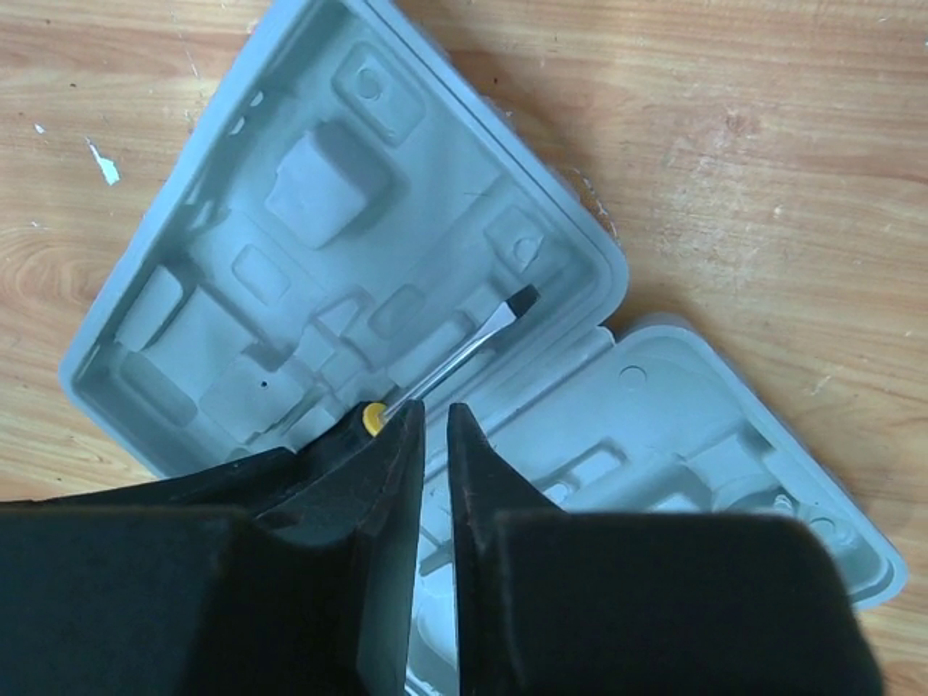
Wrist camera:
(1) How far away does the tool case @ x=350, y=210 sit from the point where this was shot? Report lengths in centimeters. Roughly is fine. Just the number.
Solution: 17
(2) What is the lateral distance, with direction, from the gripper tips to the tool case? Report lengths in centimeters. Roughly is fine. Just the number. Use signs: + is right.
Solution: -3
